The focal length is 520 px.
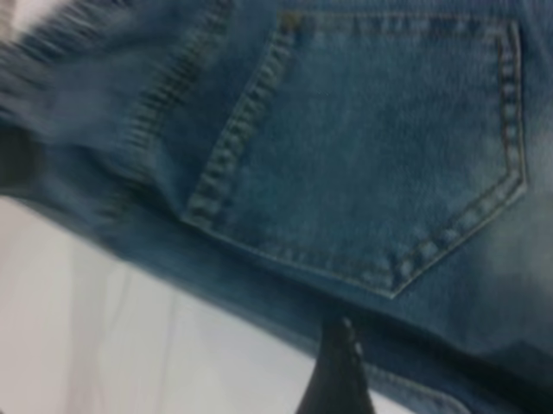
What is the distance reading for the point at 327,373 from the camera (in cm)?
9.7

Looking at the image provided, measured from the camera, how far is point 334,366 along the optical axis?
9.9cm

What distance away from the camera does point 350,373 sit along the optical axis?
0.319 feet

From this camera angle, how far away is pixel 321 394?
0.090 metres
